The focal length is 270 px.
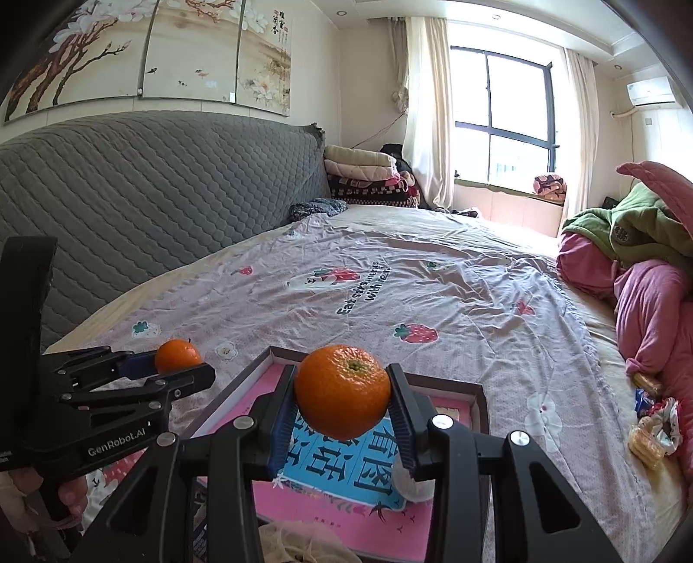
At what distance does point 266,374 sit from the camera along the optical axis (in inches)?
14.23

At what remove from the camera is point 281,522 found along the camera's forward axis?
0.139 metres

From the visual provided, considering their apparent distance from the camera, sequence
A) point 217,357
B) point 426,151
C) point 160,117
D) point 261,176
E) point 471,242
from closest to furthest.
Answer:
point 217,357, point 160,117, point 471,242, point 261,176, point 426,151

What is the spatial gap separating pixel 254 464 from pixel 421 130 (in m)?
2.748

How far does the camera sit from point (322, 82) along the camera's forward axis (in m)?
1.817

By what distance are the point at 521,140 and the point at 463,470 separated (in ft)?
12.302

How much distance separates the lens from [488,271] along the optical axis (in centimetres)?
66.4

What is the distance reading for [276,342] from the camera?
1.417 ft

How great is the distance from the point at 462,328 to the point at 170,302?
24.55 inches

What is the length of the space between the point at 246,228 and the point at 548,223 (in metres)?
2.860

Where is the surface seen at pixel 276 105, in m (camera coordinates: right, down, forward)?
(-0.448, -1.329, 1.379)

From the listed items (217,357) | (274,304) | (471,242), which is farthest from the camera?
(471,242)

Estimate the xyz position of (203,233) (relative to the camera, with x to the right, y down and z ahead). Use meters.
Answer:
(-0.504, -0.252, 0.840)

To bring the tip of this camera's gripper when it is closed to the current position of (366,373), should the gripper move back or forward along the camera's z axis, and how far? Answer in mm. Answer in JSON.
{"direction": "back", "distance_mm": 31}

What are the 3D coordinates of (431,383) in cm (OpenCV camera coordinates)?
(11.0, 10.1, 31.3)

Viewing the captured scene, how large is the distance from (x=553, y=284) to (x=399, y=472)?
692 millimetres

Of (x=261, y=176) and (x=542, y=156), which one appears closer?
(x=261, y=176)

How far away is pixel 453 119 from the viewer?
195.6cm

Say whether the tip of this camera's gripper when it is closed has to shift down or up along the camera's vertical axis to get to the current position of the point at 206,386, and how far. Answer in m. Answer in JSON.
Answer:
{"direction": "down", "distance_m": 0.022}

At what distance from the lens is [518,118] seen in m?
2.167

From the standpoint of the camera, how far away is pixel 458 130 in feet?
8.379

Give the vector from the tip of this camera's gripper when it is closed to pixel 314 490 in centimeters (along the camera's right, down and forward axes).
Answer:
(-2.9, 14.1, 7.8)

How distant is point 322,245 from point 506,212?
2.384m

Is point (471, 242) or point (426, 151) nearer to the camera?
point (471, 242)

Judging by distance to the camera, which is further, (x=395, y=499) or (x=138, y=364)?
(x=395, y=499)

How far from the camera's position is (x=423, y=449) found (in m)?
0.068

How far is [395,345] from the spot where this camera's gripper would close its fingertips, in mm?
307
